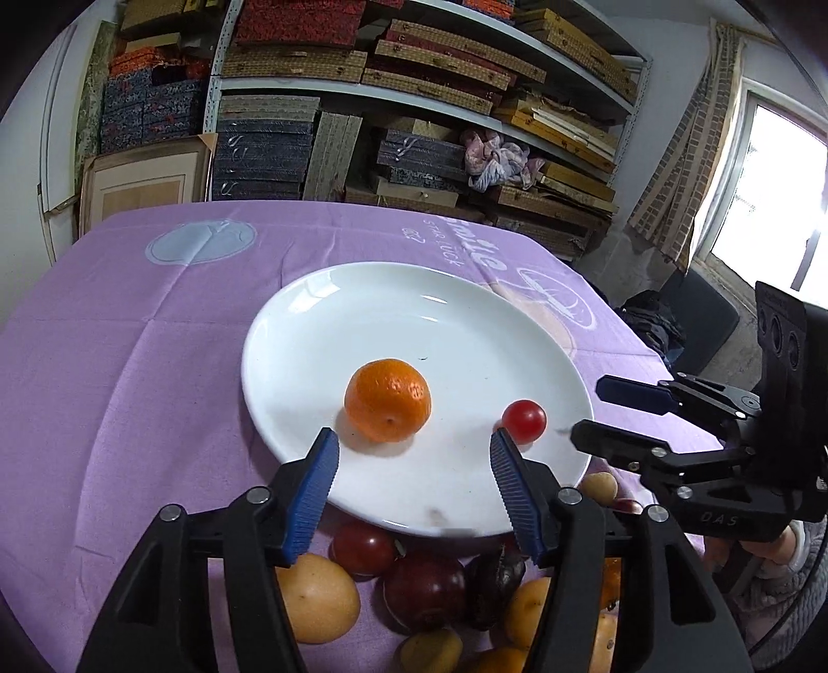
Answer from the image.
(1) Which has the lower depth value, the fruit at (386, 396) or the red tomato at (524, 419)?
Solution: The fruit
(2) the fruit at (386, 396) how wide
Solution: 47 mm
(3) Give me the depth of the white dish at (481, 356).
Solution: 280 mm
